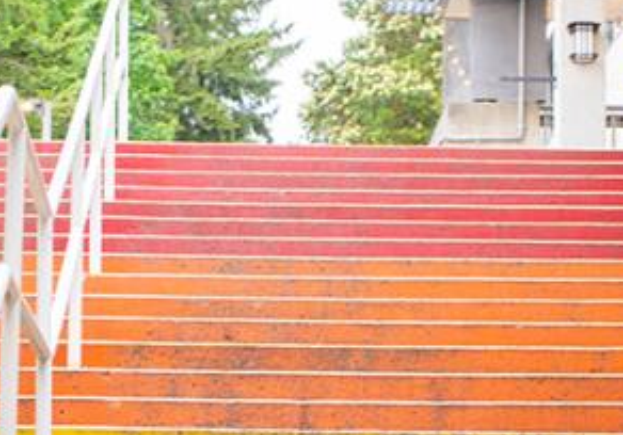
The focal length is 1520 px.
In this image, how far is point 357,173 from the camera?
347 inches

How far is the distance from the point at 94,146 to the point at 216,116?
3276cm

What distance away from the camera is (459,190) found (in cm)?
861

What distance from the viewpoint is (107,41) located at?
23.8 feet

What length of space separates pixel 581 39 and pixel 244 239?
7087 mm

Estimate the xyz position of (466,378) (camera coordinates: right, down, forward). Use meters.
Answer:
(0.58, 0.61, 5.74)

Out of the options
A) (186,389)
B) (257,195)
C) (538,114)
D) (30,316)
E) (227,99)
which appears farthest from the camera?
(227,99)

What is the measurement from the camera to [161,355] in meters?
5.91

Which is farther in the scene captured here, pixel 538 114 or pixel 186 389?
pixel 538 114

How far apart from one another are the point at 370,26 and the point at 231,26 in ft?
20.2

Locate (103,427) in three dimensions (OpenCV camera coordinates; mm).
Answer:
(-662, 669, 4801)

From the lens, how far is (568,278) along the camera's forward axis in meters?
6.99

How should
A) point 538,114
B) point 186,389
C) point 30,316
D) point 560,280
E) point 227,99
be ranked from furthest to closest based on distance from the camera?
point 227,99 > point 538,114 > point 560,280 > point 186,389 > point 30,316

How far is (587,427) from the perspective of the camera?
5.42 m

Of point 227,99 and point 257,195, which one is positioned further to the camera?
point 227,99

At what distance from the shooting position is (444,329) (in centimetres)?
633

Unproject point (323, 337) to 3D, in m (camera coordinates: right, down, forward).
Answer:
(0.05, 0.49, 6.18)

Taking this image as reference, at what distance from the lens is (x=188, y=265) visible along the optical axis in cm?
695

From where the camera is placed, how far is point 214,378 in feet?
18.5

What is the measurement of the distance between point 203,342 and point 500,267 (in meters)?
1.64

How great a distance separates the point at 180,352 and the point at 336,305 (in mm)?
887

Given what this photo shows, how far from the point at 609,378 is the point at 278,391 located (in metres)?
1.25

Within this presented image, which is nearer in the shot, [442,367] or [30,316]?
[30,316]
